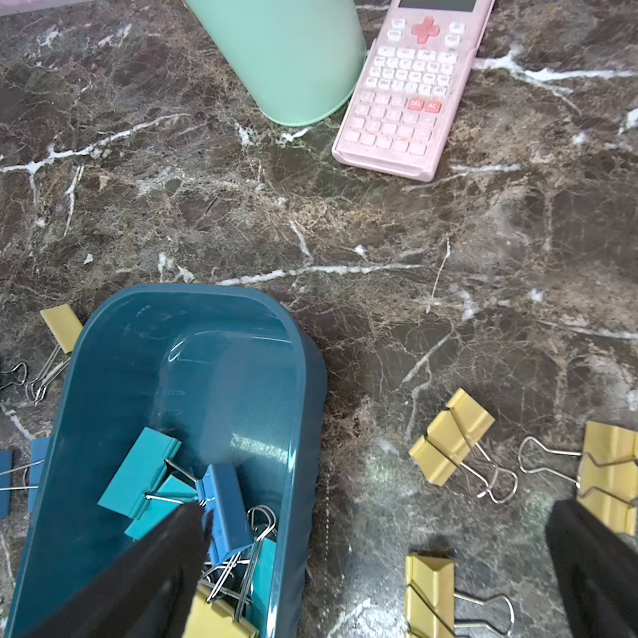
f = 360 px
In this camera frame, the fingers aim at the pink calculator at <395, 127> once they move up.
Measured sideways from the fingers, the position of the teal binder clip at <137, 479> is sixteen centimetres left.
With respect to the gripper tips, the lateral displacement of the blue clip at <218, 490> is ten centimetres left.
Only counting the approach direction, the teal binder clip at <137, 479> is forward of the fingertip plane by eleven centimetres.
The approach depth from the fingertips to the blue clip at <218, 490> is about nine centimetres.
